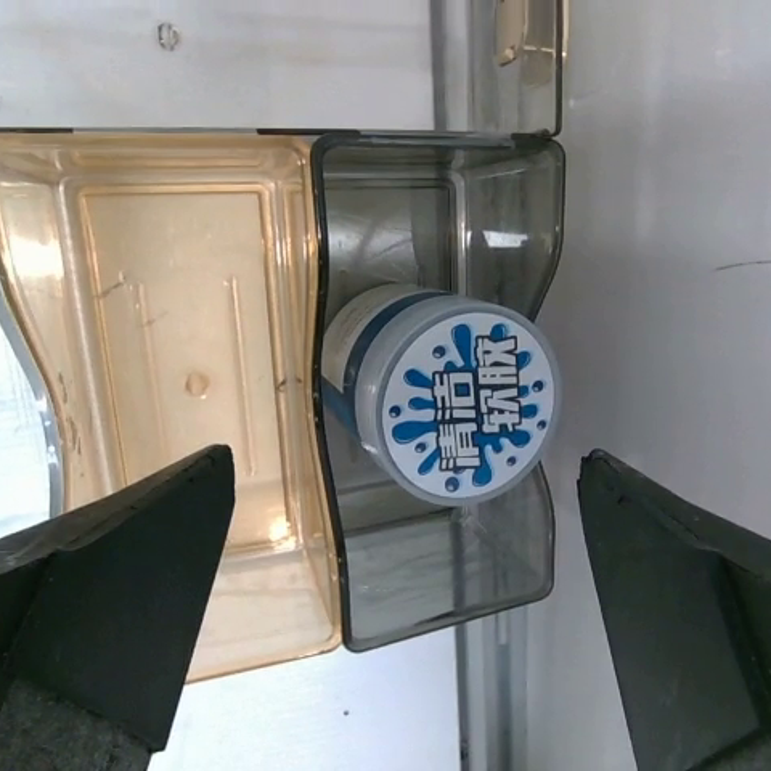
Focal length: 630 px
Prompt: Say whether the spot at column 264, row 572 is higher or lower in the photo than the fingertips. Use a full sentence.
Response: The spot at column 264, row 572 is lower in the photo.

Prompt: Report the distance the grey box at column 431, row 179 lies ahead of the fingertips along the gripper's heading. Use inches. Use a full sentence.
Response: The forward offset of the grey box at column 431, row 179 from the gripper's fingertips along the gripper's pointing direction is 5.3 inches.

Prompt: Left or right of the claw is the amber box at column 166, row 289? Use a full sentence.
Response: The side of the gripper that the amber box at column 166, row 289 is on is the left.

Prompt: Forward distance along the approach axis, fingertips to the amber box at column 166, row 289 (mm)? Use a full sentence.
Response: The amber box at column 166, row 289 lies ahead of the gripper tips, along the gripper axis, by 88 millimeters.

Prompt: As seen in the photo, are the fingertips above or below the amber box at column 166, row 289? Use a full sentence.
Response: In the photo, the fingertips are below the amber box at column 166, row 289.

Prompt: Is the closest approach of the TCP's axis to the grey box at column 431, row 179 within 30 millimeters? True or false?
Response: True.

